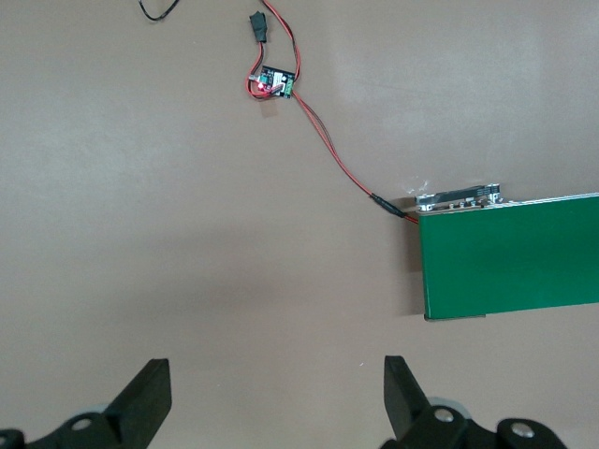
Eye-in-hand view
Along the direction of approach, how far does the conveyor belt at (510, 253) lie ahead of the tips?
~13in.

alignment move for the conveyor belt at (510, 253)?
Right: 11in; up: 0in.

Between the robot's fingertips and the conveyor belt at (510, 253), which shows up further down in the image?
The robot's fingertips.

